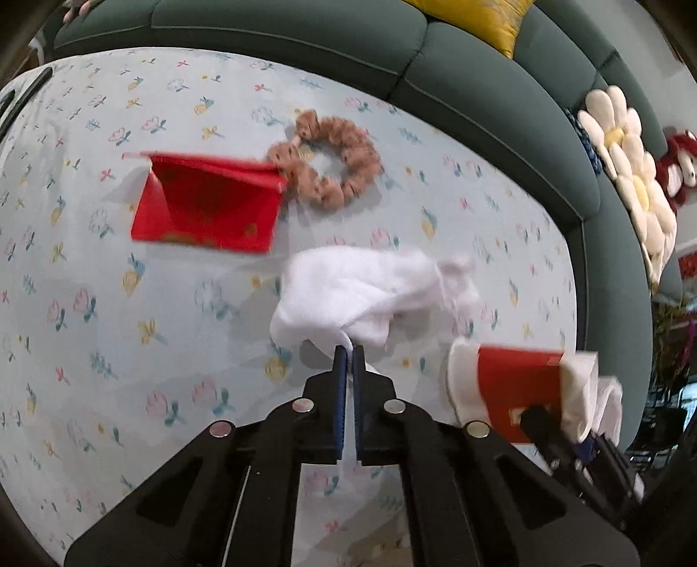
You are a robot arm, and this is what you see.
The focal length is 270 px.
Depth-wise, point (461, 235) exceeds point (159, 237) by seven centimetres.
Point (563, 278) is at a depth of twenty-three centimetres.
Between point (456, 409) and point (525, 265), the more distant from the lens is point (525, 265).
The depth of point (458, 452) is six centimetres.
The estimated distance from point (456, 409) to point (369, 214) is fourteen centimetres.
Taking depth into account, point (525, 265) and point (563, 278) are eight centimetres apart.
In camera coordinates, point (369, 214) has a depth of seventeen centimetres.
